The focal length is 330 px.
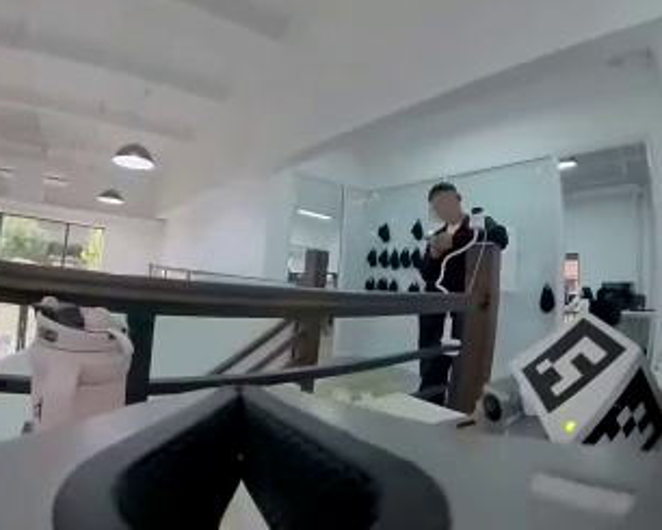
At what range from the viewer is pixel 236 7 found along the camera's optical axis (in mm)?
2692

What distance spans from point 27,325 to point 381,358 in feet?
25.503

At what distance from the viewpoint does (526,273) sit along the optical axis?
3.368 m

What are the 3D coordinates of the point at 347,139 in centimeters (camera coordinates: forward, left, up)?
(271.6, -16.8, 106.7)

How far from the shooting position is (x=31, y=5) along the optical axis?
1.888 m

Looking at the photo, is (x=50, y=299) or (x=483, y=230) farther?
(x=483, y=230)

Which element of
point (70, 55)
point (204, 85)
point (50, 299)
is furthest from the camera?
point (204, 85)

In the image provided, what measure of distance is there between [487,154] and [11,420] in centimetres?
493.9

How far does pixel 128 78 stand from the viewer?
342.1 cm

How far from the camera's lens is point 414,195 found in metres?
4.405

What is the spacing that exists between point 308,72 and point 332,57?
354 mm

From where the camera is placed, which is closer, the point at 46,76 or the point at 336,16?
the point at 336,16

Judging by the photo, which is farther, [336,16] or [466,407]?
[336,16]

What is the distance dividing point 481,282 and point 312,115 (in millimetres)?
2086

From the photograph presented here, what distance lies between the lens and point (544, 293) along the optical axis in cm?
321.3

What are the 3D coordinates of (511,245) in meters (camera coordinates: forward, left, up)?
(3.506, -1.964, 0.178)

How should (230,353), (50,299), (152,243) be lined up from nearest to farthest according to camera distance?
(50,299) → (230,353) → (152,243)

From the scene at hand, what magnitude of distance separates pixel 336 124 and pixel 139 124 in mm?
3790

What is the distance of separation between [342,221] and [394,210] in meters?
0.744

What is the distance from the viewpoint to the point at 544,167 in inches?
128.16

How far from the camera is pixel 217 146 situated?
4.518 metres

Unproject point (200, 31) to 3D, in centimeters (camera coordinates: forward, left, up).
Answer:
(295.2, 136.8, 268.2)

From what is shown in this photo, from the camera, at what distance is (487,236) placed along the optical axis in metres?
1.760
